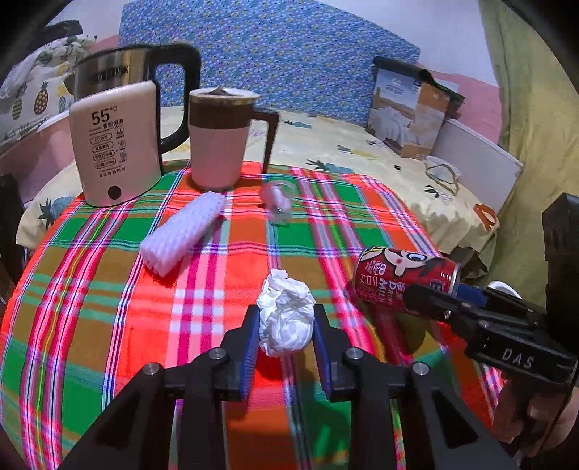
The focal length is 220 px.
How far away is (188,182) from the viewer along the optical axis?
0.951 feet

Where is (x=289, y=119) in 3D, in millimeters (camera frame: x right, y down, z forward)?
(12, -728, 1054)

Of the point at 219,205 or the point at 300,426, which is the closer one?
the point at 300,426

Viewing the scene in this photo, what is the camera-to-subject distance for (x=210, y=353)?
0.251 feet

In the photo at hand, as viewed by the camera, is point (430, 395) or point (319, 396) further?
point (319, 396)

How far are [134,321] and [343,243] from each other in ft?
0.740

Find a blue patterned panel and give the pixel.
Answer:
(271, 47)

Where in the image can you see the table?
(91, 307)

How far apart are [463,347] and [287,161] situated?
0.596 m

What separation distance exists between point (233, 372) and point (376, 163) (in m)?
0.895

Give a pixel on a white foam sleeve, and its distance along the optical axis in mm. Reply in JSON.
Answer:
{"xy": [181, 231], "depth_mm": 173}

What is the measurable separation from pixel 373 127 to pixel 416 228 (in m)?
1.234

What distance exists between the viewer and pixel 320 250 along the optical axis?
23.8cm

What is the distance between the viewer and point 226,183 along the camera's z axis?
286 mm

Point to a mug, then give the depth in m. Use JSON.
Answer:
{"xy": [221, 137], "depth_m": 0.233}

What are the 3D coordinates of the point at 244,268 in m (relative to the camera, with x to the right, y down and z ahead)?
(-0.039, 0.013, 0.201)

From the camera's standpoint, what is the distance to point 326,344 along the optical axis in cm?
8.4

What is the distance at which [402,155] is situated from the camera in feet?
3.512

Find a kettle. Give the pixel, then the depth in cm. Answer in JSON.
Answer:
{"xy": [116, 145], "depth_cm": 18.6}

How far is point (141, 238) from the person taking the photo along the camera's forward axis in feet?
0.660

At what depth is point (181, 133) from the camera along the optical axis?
0.889 feet

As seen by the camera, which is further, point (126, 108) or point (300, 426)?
point (126, 108)

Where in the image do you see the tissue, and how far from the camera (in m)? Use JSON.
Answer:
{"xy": [286, 315], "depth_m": 0.104}
